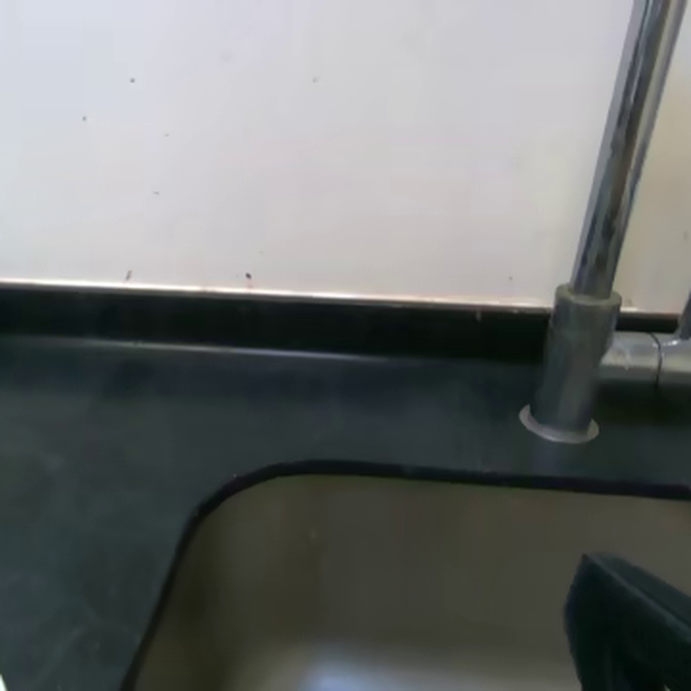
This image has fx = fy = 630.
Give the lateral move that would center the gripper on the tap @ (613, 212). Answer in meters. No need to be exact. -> right: 0.19 meters
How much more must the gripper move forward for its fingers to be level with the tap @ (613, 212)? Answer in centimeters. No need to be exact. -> 29 centimeters
